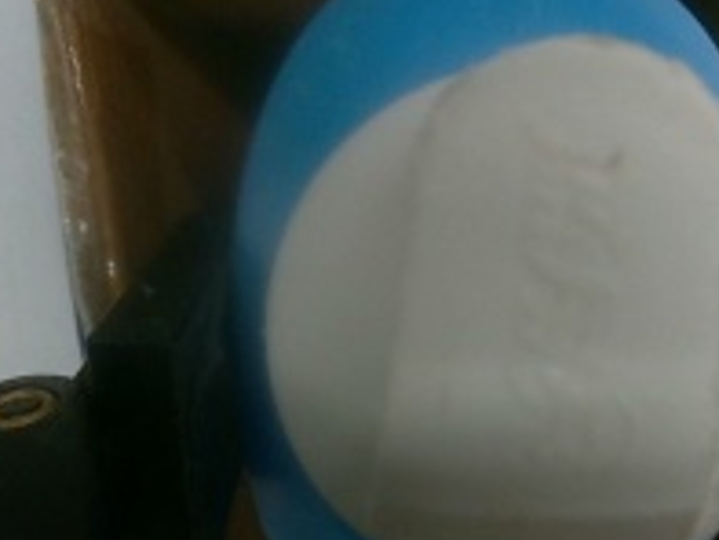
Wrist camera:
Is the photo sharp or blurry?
The photo is blurry, with soft edges and little fine detail.
Give me the range from the camera to the point seen at column 527, row 322. (Unit: m)
0.06
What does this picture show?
It shows a close view of a pale, rounded surface with faint raised markings and a blue border, next to a black shape, a brownish shiny surface and a pale area at the left edge.
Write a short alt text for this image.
Dim close-up of a rounded blue and white object beside dark and brown items.
